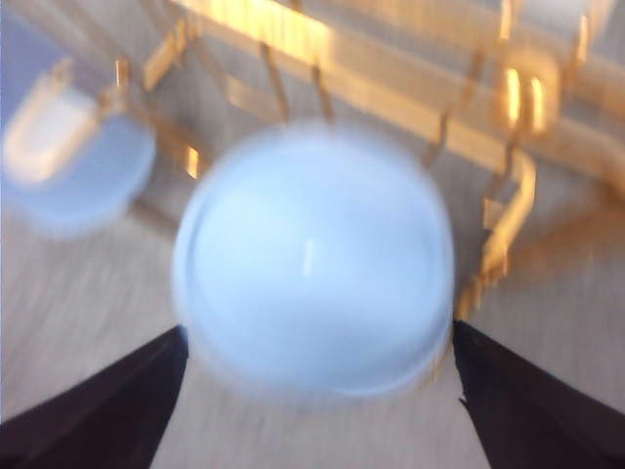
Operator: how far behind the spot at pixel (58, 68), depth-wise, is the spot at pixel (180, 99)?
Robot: Depth difference is 0.068 meters.
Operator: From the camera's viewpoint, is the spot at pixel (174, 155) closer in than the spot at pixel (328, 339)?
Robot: No.
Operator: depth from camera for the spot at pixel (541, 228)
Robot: About 0.221 meters.
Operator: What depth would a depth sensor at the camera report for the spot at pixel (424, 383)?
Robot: Roughly 0.215 meters.
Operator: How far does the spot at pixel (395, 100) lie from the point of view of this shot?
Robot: Roughly 0.245 meters from the viewpoint.
